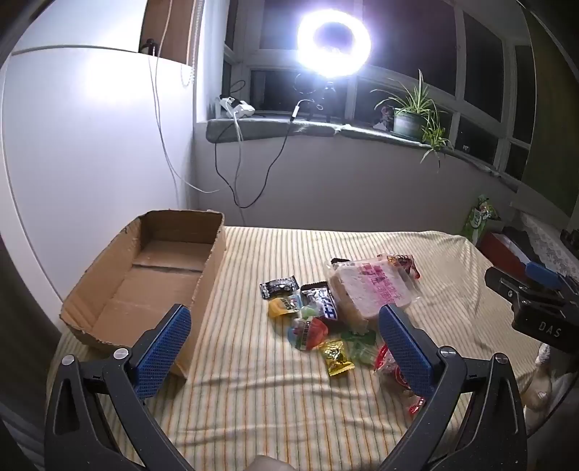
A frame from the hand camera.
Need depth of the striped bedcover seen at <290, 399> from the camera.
Looks like 17.8 centimeters.
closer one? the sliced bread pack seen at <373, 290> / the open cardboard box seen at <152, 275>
Looks like the sliced bread pack.
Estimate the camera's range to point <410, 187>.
Around 72.6 centimeters.
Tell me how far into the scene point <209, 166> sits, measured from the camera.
Looks like 69.1 centimeters.
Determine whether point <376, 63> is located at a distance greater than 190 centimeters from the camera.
no
